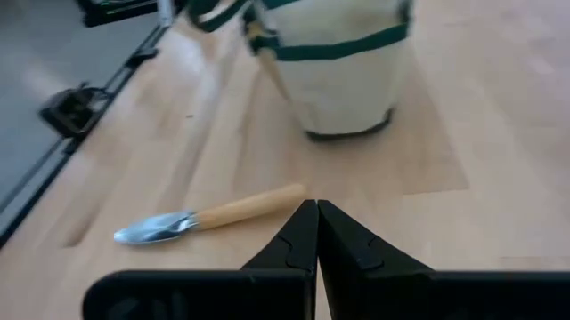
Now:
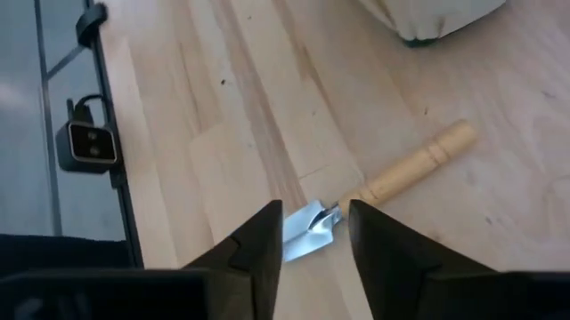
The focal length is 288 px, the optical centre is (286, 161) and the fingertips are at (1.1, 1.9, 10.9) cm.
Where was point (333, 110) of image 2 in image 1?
[241, 158]
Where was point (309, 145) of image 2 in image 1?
[211, 173]
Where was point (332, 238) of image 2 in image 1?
[178, 236]
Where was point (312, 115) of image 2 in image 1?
[227, 156]
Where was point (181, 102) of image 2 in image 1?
[155, 118]
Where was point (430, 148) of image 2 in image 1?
[271, 192]
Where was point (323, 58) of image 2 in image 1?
[257, 127]
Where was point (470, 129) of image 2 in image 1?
[302, 187]
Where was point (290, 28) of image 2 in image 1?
[251, 103]
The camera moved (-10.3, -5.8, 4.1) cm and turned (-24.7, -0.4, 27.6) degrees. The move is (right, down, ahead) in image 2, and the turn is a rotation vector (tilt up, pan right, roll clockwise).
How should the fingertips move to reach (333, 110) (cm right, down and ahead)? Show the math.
Same point in image 1: (241, 158)
Lens distortion: small
Without the rotation = (241, 158) rotated by (24.7, 0.4, -27.6) degrees = (212, 54)
Shift in x = 212 − 333 = -121 px
Pixels from centre = 212 − 286 = -74 px
Depth = (focal length × move right − pixels from centre × move ahead) ÷ shift = (288 × (-10.3) − (-74) × 4.1) ÷ (-121) = (-2966.4 − (-303.4)) ÷ (-121) = -2663 ÷ (-121) = 22.0 cm
Right of the camera = (x − centre x) × depth ÷ focal length = (333 − 286) × 22.0 ÷ 288 = 3.6 cm
Down from the camera = (y − centre y) × depth ÷ focal length = (110 − 161) × 22.0 ÷ 288 = -3.9 cm
From the fingertips = (right, down, depth) − fingertips = (3.6, -3.9, 22.0) − (1.1, 1.9, 10.9) = (2.5, -5.8, 11.1) cm
Between the fingers? no
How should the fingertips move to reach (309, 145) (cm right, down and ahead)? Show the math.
Same point in image 1: (211, 173)
Lens distortion: small
Without the rotation = (211, 173) rotated by (24.7, 0.4, -27.6) degrees = (194, 85)
Shift in x = 194 − 309 = -115 px
Pixels from centre = 194 − 286 = -92 px
Depth = (focal length × move right − pixels from centre × move ahead) ÷ shift = (288 × (-10.3) − (-92) × 4.1) ÷ (-115) = (-2966.4 − (-377.2)) ÷ (-115) = -2589.2 ÷ (-115) = 22.5 cm
Right of the camera = (x − centre x) × depth ÷ focal length = (309 − 286) × 22.5 ÷ 288 = 1.8 cm
Down from the camera = (y − centre y) × depth ÷ focal length = (145 − 161) × 22.5 ÷ 288 = -1.2 cm
From the fingertips = (right, down, depth) − fingertips = (1.8, -1.2, 22.5) − (1.1, 1.9, 10.9) = (0.7, -3.1, 11.6) cm
Between the fingers? no
